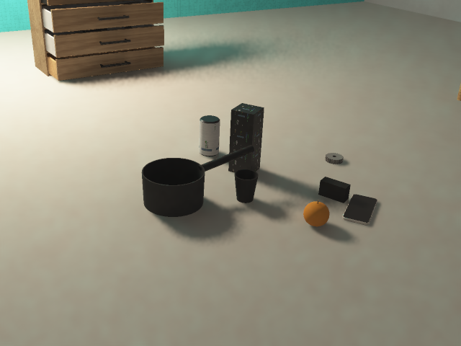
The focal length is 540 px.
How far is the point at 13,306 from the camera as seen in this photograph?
3.623ft

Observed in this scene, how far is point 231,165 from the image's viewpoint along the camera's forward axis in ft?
5.521

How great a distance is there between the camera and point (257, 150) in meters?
1.670

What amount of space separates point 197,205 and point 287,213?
0.814ft

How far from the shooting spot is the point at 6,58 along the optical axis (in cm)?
273.5

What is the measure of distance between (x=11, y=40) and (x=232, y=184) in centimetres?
204.6

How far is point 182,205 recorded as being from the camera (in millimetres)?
1430

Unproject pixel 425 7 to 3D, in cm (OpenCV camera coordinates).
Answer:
(156.2, -132.5, 436.1)

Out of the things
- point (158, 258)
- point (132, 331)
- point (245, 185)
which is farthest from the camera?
point (245, 185)

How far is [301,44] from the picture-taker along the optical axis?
3.269 meters

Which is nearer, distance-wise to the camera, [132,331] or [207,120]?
[132,331]

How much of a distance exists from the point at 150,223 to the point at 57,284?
1.013ft

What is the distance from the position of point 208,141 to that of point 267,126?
36.6 cm

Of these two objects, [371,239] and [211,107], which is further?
[211,107]

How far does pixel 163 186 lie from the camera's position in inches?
55.03

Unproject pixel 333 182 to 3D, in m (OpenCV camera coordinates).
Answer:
(0.294, 0.026, 1.557)

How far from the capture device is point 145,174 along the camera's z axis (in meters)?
1.499

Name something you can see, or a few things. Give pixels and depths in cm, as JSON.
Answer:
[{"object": "box", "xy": [334, 189], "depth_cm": 154.6}, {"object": "can", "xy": [209, 135], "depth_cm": 175.0}]
